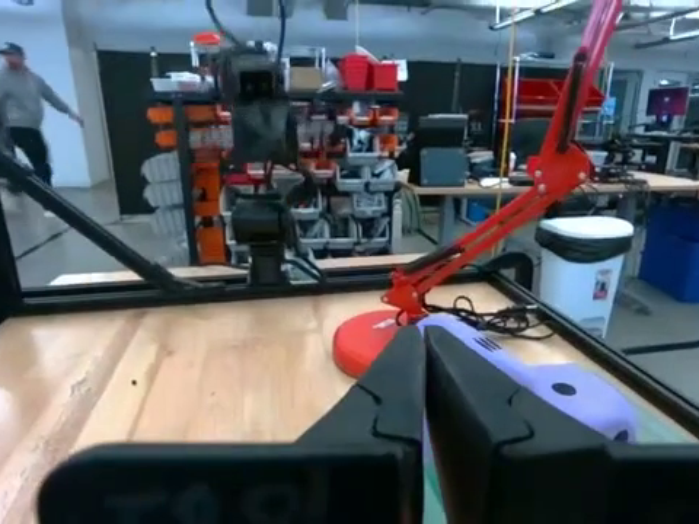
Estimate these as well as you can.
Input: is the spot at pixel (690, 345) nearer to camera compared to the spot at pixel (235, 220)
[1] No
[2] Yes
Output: 1
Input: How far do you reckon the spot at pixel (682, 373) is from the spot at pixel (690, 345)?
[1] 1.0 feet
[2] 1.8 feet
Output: 1
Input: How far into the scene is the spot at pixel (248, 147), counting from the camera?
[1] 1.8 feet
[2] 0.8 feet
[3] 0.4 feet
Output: 1
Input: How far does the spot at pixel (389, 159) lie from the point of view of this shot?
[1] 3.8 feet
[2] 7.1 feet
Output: 2
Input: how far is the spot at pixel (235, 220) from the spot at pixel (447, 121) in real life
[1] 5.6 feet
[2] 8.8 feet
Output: 1
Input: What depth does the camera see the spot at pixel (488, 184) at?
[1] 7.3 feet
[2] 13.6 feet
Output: 1
